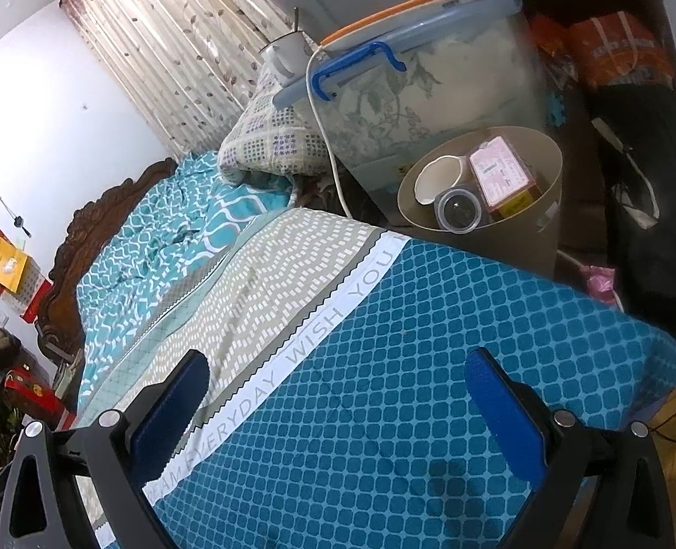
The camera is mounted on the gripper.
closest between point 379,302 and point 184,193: point 379,302
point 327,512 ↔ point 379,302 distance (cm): 17
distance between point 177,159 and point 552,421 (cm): 270
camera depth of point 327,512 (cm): 16
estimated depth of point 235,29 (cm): 104
